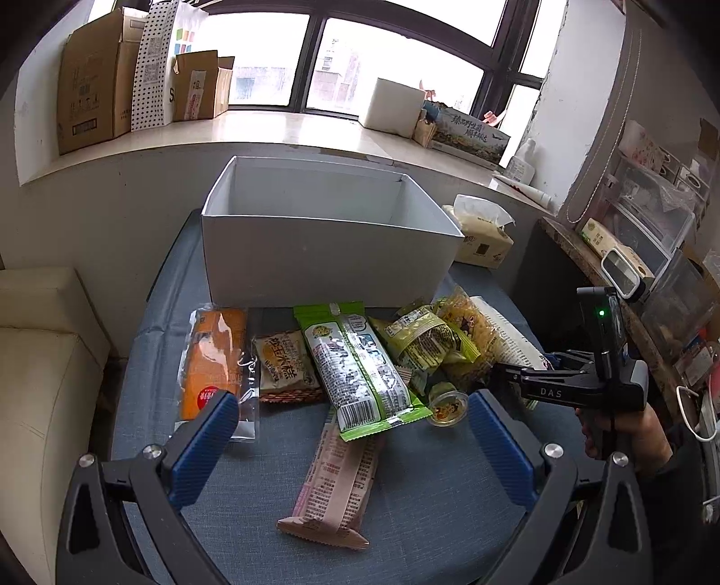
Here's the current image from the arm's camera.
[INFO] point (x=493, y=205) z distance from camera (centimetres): 43.6
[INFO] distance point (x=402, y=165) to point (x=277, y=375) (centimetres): 44.5
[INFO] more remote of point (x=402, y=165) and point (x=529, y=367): point (x=402, y=165)
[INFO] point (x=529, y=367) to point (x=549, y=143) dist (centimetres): 81.1
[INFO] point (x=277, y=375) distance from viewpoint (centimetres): 24.2
